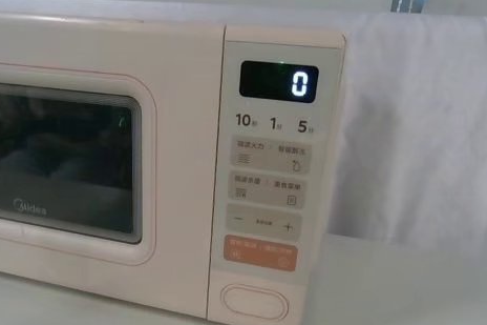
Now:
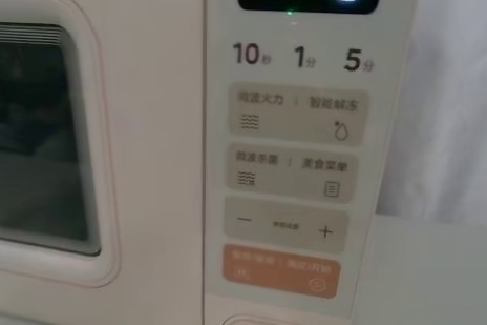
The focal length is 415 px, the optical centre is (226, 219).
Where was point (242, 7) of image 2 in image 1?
[241, 95]
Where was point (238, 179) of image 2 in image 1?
[236, 192]
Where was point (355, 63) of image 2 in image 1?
[303, 128]
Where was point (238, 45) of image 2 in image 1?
[239, 115]
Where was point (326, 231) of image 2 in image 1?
[289, 227]
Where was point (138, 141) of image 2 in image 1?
[174, 167]
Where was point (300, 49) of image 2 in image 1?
[273, 119]
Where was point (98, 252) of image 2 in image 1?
[139, 241]
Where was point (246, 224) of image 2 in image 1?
[239, 221]
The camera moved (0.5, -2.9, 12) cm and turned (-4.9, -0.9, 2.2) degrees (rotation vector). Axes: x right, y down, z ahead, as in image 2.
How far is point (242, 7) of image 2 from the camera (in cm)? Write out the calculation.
Same point in image 1: (241, 95)
Lens distortion: small
Without the rotation = (241, 95) rotated by (4.9, 0.9, -2.2) degrees = (242, 55)
Parallax in y = 55 - 7 = 48 px
Pixels from centre = 55 - 219 = -164 px
Depth = (focal length · move down - pixels from centre · move ahead) / parallax = (415 · (-2.9) - (-164) · 12) / 48 = (-1203.5 - (-1968)) / 48 = 764.5 / 48 = 15.9 cm
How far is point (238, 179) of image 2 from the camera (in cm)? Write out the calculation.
Same point in image 1: (236, 192)
Lens distortion: small
Without the rotation = (236, 192) rotated by (4.9, 0.9, -2.2) degrees = (241, 156)
Parallax in y = 156 - 179 = -23 px
Pixels from centre = 156 - 219 = -63 px
Depth = (focal length · move down - pixels from centre · move ahead) / parallax = (415 · (-2.9) - (-63) · 12) / (-23) = (-1203.5 - (-756)) / (-23) = -447.5 / (-23) = 19.5 cm
